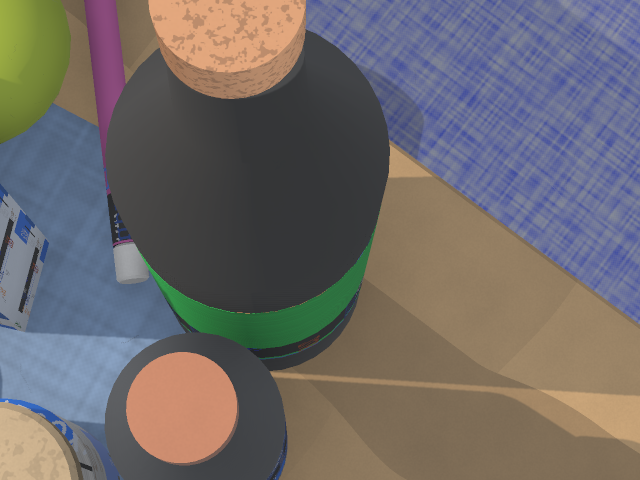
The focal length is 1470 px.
From the viewpoint of this shot, is the bottle located at (250,174) under 20 centimeters away? -> No
From the viewpoint of this shot, is point (257,275) under 20 centimeters away? -> No
From the viewpoint of this shot, is point (22,45) under 30 centimeters away? -> No
